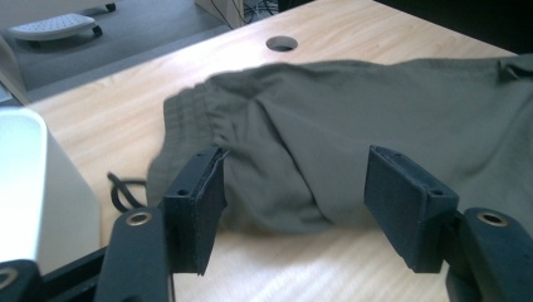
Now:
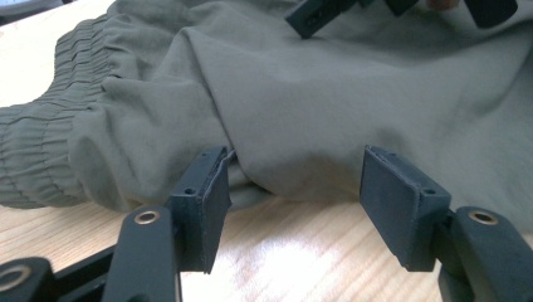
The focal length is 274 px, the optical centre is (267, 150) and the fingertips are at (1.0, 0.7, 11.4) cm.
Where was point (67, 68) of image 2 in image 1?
[176, 125]
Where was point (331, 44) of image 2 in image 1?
[365, 114]
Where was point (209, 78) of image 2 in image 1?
[283, 137]
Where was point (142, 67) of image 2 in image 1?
[234, 127]
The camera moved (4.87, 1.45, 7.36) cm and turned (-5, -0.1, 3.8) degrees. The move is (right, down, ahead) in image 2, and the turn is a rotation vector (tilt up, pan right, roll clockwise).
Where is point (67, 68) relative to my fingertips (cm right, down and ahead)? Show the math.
In image 1: (176, 125)
Lens distortion: small
Without the rotation = (176, 125) rotated by (5, 0.1, -3.8) degrees = (173, 107)
Disparity in x = 173 - 67 = 106 px
Pixels from centre = 173 - 267 = -94 px
Depth = (focal length * move right - pixels from centre * move ahead) / disparity = (274 * 4.87 - (-94) * 7.36) / 106 = (1334.38 - (-691.84)) / 106 = 2026.22 / 106 = 19.1 cm
Right of the camera ≈ -14.1 cm
Down from the camera ≈ -5.8 cm
Offset = (right, down, depth) - fingertips = (-14.1, -5.8, 19.1) - (1.0, 0.7, 11.4) = (-15.1, -6.5, 7.7) cm
Between the fingers? no
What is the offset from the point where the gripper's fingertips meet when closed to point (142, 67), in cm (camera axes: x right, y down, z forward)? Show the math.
In image 1: (234, 127)
Lens distortion: small
Without the rotation = (234, 127) rotated by (5, 0.1, -3.8) degrees = (232, 105)
Disparity in x = 232 - 142 = 90 px
Pixels from centre = 232 - 267 = -35 px
Depth = (focal length * move right - pixels from centre * move ahead) / disparity = (274 * 4.87 - (-35) * 7.36) / 90 = (1334.38 - (-257.6)) / 90 = 1591.98 / 90 = 17.7 cm
Right of the camera = (x - centre x) * depth / focal length = (142 - 267) * 17.7 / 274 = -8.1 cm
Down from the camera = (y - centre y) * depth / focal length = (67 - 150) * 17.7 / 274 = -5.4 cm
Offset = (right, down, depth) - fingertips = (-8.1, -5.4, 17.7) - (1.0, 0.7, 11.4) = (-9.1, -6.1, 6.3) cm
Between the fingers? no
